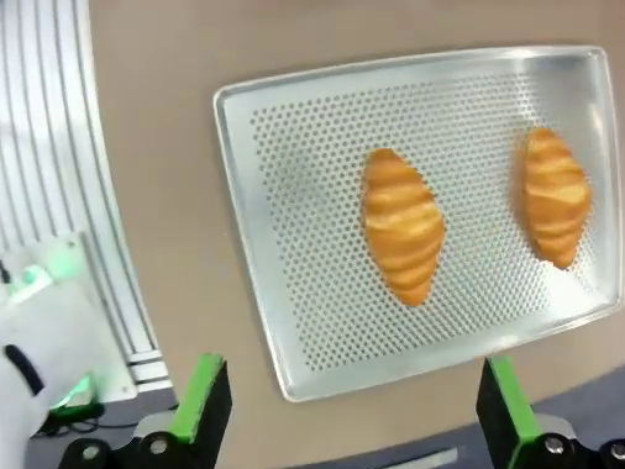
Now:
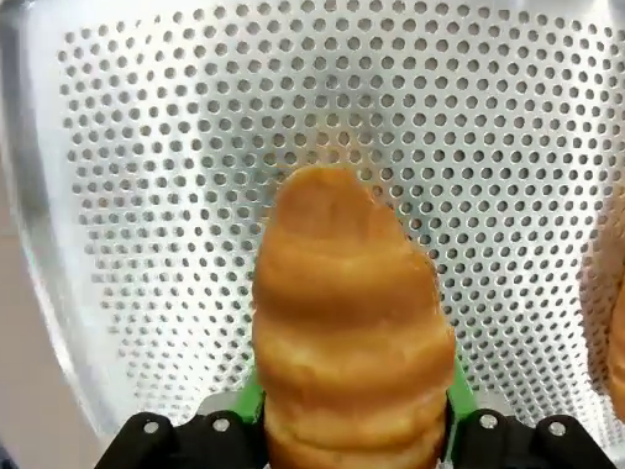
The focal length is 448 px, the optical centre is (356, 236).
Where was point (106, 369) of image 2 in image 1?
[275, 285]
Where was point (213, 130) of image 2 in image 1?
[331, 148]
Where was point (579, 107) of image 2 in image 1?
[480, 113]
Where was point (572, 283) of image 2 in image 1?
[499, 194]
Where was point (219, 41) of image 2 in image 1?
[329, 110]
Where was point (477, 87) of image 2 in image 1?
[434, 114]
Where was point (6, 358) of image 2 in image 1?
[201, 300]
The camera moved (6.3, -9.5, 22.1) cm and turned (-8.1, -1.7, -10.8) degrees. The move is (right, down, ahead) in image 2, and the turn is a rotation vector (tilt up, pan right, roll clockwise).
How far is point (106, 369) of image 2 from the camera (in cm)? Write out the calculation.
Same point in image 1: (275, 285)
Lens distortion: too large to triangulate
Depth by eye ≈ 19.9 cm
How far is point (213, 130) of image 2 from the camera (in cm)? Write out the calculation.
Same point in image 1: (331, 148)
Lens distortion: too large to triangulate
Depth by eye ≈ 15.9 cm
